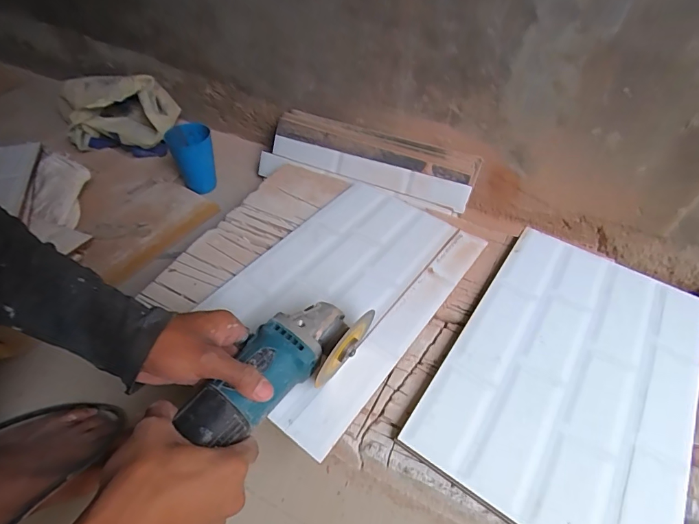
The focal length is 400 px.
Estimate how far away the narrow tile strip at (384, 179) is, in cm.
74.5
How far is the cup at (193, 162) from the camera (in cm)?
77.4
